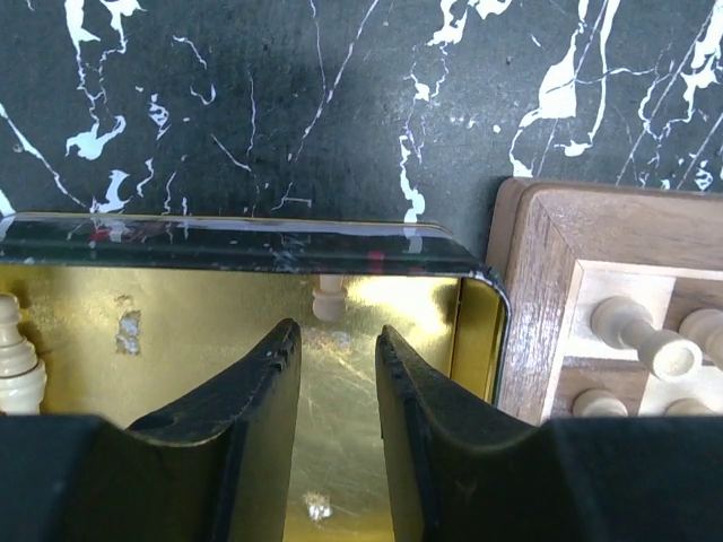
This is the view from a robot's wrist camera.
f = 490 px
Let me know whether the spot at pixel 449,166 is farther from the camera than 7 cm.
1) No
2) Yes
2) Yes
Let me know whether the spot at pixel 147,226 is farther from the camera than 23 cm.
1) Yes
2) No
2) No
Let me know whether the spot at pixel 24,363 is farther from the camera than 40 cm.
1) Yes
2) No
2) No
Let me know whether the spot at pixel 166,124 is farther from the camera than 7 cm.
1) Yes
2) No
1) Yes
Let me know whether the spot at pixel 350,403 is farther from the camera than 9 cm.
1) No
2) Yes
2) Yes
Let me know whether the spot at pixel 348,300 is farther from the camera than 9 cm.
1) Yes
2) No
1) Yes
